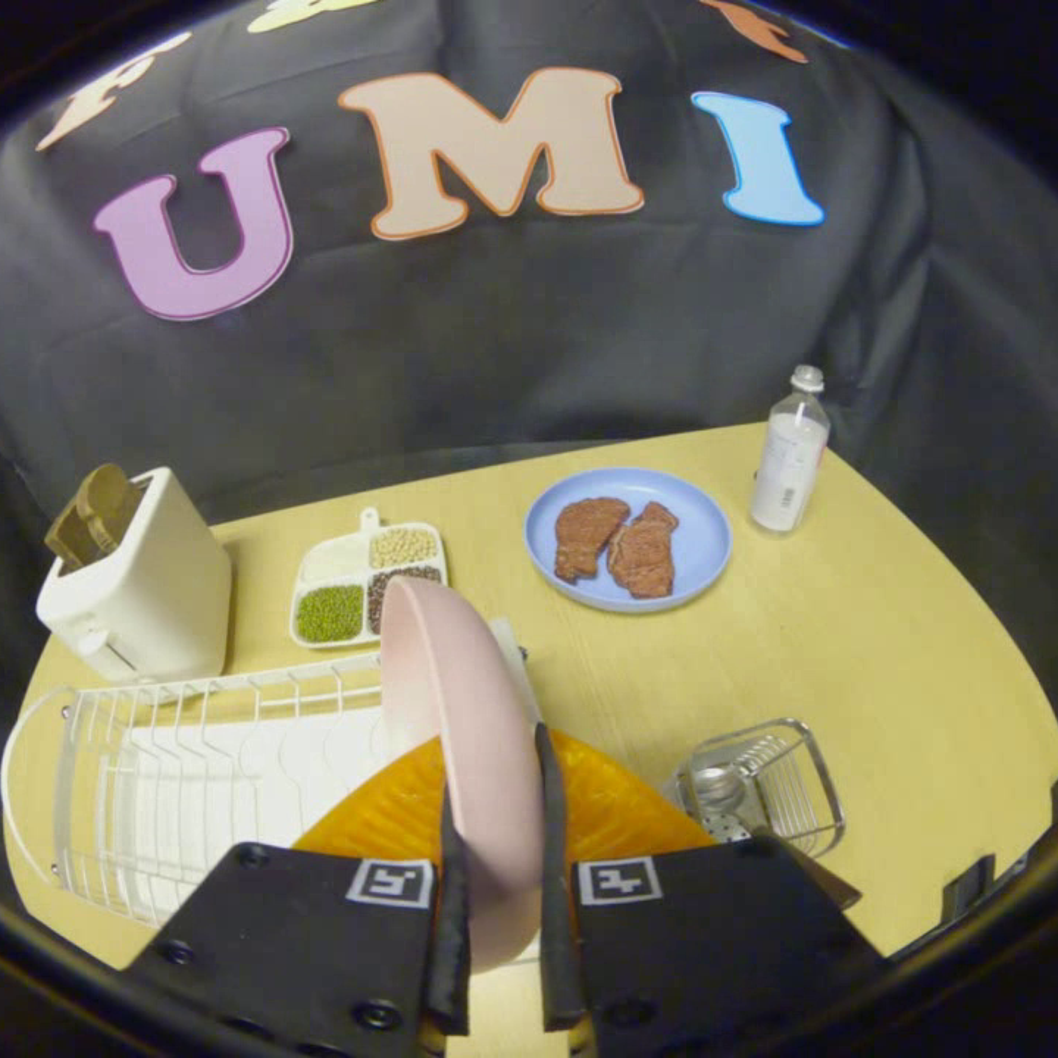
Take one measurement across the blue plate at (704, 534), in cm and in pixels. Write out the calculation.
True span ≈ 20.1 cm
Edges: (525, 540), (729, 540)
Span in pixels = 729 − 525 = 204 px
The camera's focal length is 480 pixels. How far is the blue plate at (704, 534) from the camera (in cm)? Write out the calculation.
Distance = focal length × true span ÷ span in pixels = 480 × 20.1 ÷ 204 = 47.3 cm
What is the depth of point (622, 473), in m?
0.526
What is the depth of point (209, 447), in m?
0.594
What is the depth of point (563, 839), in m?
0.080
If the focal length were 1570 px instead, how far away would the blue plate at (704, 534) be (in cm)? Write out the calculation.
Distance = focal length × true span ÷ span in pixels = 1570 × 20.1 ÷ 204 = 154.7 cm
